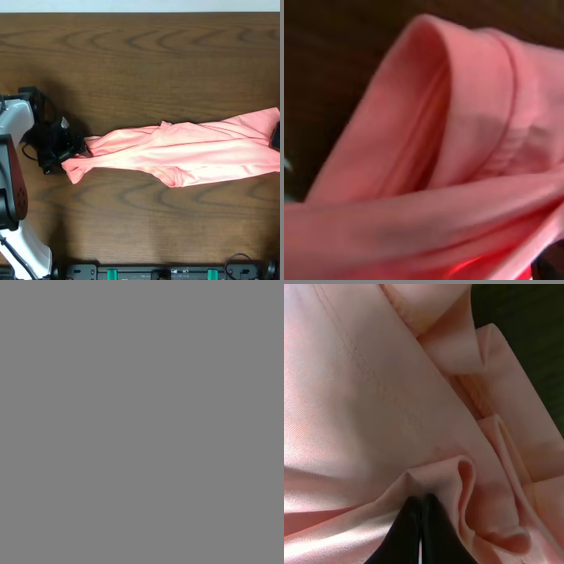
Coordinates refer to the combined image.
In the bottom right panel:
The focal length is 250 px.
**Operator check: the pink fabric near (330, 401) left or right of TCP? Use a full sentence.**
From the hand's current position, the pink fabric near (330, 401) is to the left.

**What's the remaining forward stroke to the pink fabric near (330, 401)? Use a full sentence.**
Along where the gripper points, the separation between its tips and the pink fabric near (330, 401) is 0.7 inches.

